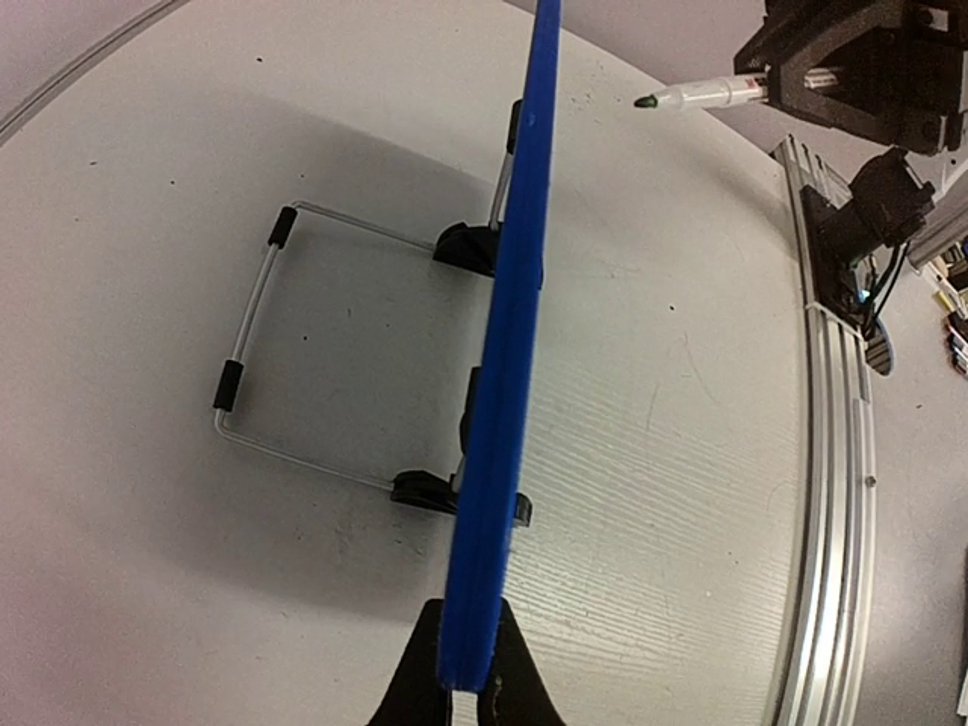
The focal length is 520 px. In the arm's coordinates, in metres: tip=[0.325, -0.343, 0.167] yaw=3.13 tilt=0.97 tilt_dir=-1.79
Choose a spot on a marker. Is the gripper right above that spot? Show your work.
Marker: pixel (737, 89)
Spot straight below the gripper: (376, 609)
Offset right in the picture ≈ 0.070 m
Offset up in the picture ≈ 0.137 m
Picture right, in the arm's axes = (cos(yaw), sin(yaw)) = (cos(3.13), sin(3.13)) = (-1.000, 0.012)
Picture up, in the arm's axes = (-sin(yaw), cos(yaw)) = (-0.012, -1.000)
Move = offset right × picture right + offset up × picture up = 0.070 × (-1.000, 0.012) + 0.137 × (-0.012, -1.000) = (-0.072, -0.136) m
New position = tip + move = (0.325, -0.343) + (-0.072, -0.136) = (0.253, -0.479) m
Length of the move = √((-0.072)² + (-0.136)²) = 0.154 m
Lined up (within 0.02 m)? 0.154 ≥ 0.02, so no
